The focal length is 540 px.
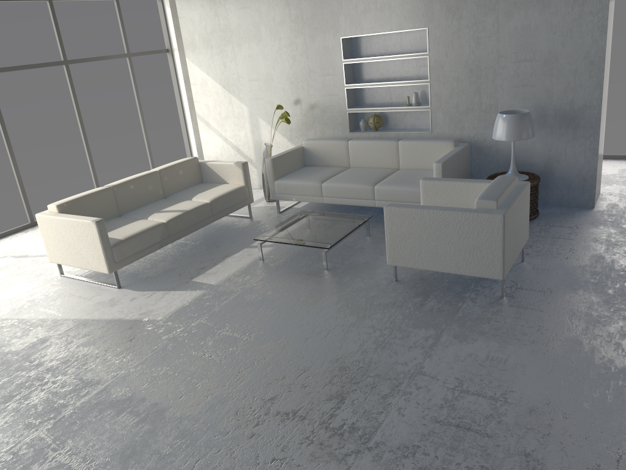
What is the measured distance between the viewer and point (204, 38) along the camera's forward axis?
6.47m

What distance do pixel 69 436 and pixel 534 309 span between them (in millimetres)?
2709

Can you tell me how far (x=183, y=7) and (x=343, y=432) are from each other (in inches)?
222

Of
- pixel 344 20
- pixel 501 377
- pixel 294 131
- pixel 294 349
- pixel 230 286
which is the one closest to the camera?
pixel 501 377

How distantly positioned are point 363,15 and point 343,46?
38 cm

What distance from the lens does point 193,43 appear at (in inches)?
259

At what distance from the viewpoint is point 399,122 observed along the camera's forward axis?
5.78m

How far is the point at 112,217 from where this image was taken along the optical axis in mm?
4925

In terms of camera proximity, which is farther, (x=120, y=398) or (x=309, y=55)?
(x=309, y=55)

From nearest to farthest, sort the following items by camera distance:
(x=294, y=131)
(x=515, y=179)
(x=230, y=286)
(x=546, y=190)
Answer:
(x=515, y=179) → (x=230, y=286) → (x=546, y=190) → (x=294, y=131)

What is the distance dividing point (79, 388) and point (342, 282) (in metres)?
1.87

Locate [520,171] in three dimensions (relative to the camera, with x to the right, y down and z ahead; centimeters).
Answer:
(190, -58, 495)

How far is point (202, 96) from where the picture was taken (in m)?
6.81

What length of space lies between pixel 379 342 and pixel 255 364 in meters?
0.73

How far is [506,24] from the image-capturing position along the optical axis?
15.5 feet

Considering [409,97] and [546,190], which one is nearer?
[546,190]

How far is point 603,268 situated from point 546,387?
4.93ft

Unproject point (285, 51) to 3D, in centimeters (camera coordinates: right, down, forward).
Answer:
(-30, -202, 596)

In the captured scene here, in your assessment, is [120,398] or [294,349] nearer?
[120,398]

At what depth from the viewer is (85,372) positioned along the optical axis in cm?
324

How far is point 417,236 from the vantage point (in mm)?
3613

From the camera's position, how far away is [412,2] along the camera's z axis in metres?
5.07

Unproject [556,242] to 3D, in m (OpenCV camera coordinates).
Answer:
(1.90, 0.06, 4.25)
